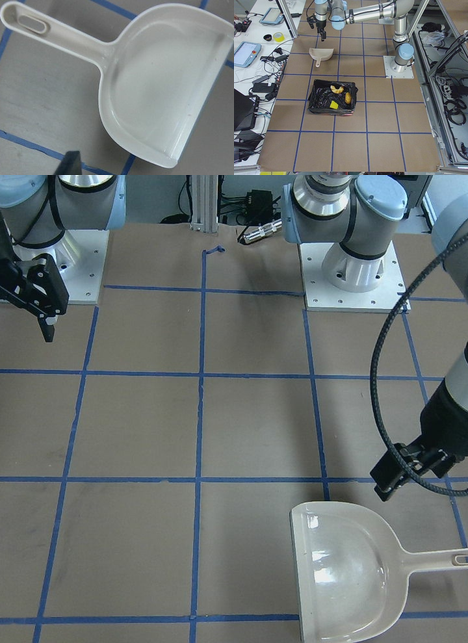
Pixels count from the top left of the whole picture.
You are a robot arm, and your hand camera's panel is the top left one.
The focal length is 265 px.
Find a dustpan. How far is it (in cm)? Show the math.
Location: (165, 100)
Endpoints: (4, 4), (205, 99)
Size in pixels = sqrt((205 - 4)^2 + (99 - 4)^2) = 222 px
Real size: about 31.0 cm
Depth = focal length * real size / size in pixels = 265 * 31.0 / 222 = 37.0 cm
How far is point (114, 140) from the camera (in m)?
0.387
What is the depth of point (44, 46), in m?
0.373
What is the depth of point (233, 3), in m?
0.384
